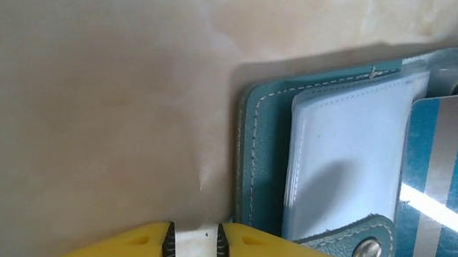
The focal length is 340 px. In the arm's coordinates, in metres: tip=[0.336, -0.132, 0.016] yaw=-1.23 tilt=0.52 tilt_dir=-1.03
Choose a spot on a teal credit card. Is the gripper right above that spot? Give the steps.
Teal credit card: pixel (442, 189)
Where the gripper would land: (190, 231)
Offset right in the image ≈ 0.093 m
Offset up in the image ≈ -0.003 m
Image right, in the arm's axes = (cos(yaw), sin(yaw)) = (cos(-1.23), sin(-1.23)) = (0.334, -0.942)
Image up, in the arm's axes = (-sin(yaw), cos(yaw)) = (0.942, 0.334)
Move = offset right * image right + offset up * image up = 0.093 * (0.334, -0.942) + (-0.003) * (0.942, 0.334) = (0.028, -0.089) m
New position = tip + move = (0.336, -0.132) + (0.028, -0.089) = (0.364, -0.221) m
Length of the move = sqrt(0.028^2 + (-0.089)^2) = 0.093 m
Lined up (within 0.02 m)? 0.093 >= 0.02, so no
